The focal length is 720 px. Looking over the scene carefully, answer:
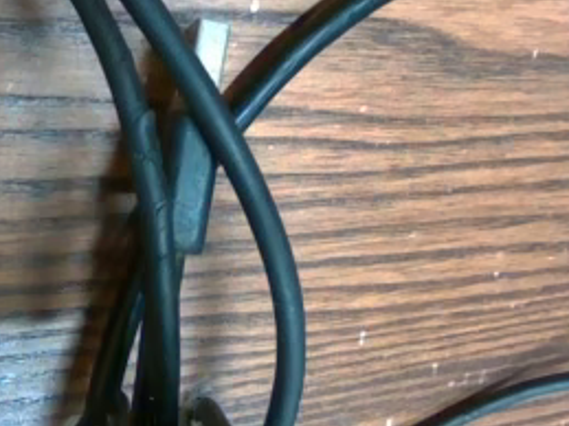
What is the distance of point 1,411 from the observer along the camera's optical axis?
0.352ft

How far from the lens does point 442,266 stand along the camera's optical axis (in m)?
0.139

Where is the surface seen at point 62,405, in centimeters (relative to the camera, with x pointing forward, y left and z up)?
(11.2, 3.6, -3.1)

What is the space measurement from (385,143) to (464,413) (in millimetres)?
64

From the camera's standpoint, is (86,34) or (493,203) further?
(493,203)

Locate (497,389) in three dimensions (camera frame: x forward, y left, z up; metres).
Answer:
(0.158, -0.043, -0.036)

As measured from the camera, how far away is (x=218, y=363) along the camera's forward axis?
0.123m

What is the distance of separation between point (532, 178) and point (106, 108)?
8.3 centimetres

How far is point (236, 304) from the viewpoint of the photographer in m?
0.120

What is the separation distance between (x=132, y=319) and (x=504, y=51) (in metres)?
0.077

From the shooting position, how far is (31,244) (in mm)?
100

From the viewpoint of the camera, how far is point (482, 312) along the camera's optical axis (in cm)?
14.8

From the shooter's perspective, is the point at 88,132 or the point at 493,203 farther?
the point at 493,203

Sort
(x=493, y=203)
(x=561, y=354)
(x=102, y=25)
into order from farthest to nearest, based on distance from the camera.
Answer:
(x=561, y=354)
(x=493, y=203)
(x=102, y=25)

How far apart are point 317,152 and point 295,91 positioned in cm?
1.1

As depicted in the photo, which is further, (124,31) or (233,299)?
(233,299)

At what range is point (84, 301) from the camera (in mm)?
107

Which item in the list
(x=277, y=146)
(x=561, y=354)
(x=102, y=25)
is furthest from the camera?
(x=561, y=354)

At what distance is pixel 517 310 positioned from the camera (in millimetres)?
152

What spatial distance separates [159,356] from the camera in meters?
0.092

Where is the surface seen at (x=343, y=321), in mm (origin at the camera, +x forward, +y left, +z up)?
(133, -10, -19)

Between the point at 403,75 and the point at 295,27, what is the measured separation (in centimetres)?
2.2

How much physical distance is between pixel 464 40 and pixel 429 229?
34 mm
